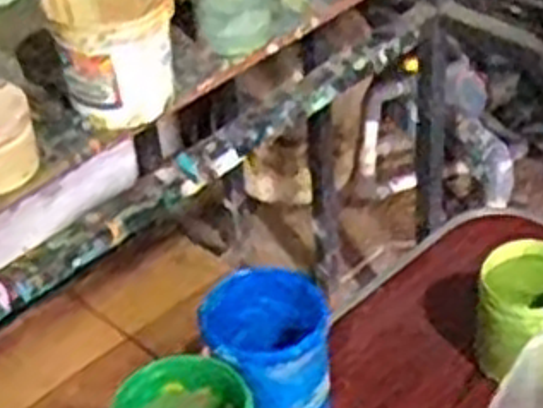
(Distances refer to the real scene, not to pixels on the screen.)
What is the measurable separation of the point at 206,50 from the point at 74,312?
736 mm

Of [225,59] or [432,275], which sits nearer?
[432,275]

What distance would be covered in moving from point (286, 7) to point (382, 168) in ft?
2.194

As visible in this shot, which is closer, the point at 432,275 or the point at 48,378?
the point at 432,275

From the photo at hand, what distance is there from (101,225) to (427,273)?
31.1 cm

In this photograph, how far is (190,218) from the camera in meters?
1.942

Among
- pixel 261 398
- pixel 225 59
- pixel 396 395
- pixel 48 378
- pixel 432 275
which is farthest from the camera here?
pixel 48 378

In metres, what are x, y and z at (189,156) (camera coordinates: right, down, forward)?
(-0.082, -0.047, 1.132)

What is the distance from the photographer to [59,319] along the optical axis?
5.967 feet

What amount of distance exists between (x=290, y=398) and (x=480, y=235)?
33.8cm

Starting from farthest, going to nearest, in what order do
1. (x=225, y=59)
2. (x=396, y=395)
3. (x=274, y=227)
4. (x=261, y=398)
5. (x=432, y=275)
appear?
(x=274, y=227)
(x=225, y=59)
(x=432, y=275)
(x=396, y=395)
(x=261, y=398)

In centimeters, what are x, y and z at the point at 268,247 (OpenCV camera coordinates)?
(-0.6, 7.6, 193.9)

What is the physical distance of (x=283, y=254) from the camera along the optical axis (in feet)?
6.389

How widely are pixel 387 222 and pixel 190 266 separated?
34.4 cm

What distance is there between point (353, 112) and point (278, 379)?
3.268 feet

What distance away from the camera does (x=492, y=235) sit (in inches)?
42.67

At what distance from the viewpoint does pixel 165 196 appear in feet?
3.616

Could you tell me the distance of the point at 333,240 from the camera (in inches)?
68.01

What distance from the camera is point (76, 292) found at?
73.03 inches

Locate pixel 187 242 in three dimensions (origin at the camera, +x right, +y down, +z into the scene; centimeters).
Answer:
(-14.4, 6.7, 193.3)

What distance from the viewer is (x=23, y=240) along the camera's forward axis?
6.403 ft

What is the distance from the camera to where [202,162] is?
1.134m

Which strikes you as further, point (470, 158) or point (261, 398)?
point (470, 158)
